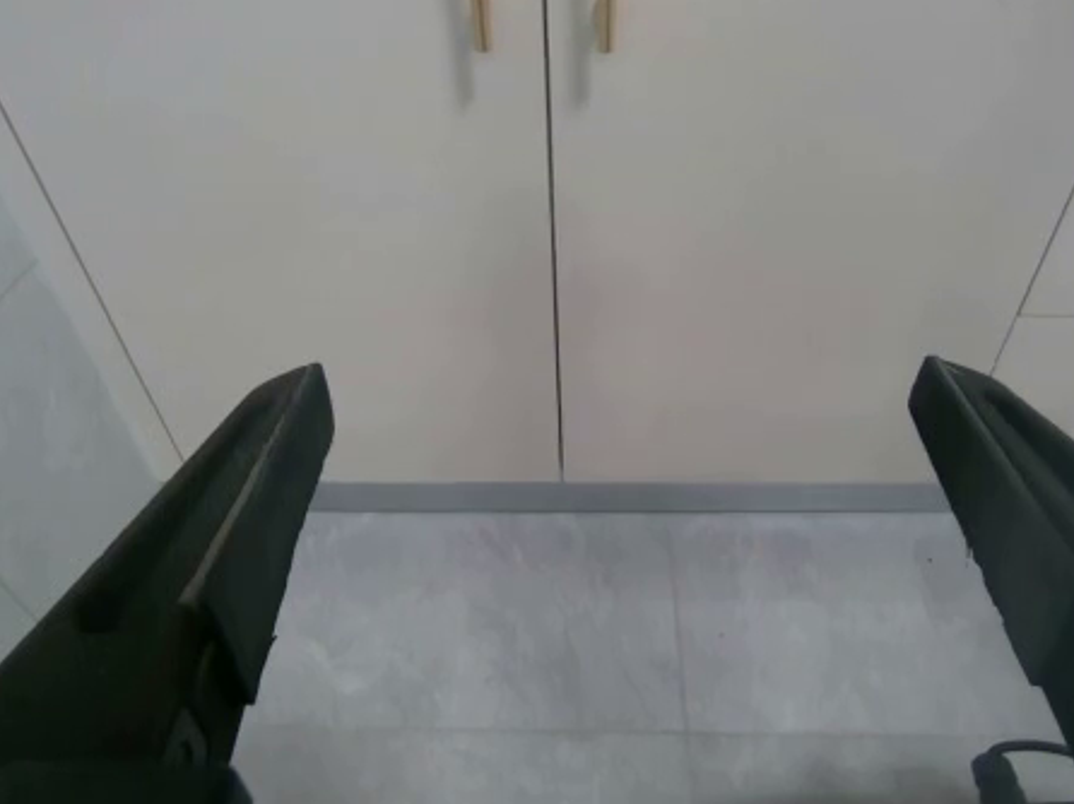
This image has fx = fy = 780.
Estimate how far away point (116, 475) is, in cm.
78.0
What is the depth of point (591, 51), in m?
0.551
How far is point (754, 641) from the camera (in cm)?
87.8
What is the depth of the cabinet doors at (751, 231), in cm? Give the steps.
Real size ≈ 41.9 cm
Endpoints: (559, 231), (1048, 231)
Size in the image = 1048 - 559 = 489 px
Distance from the camera = focal length × real size / size in the image = 780 × 41.9 / 489 = 66.8 cm
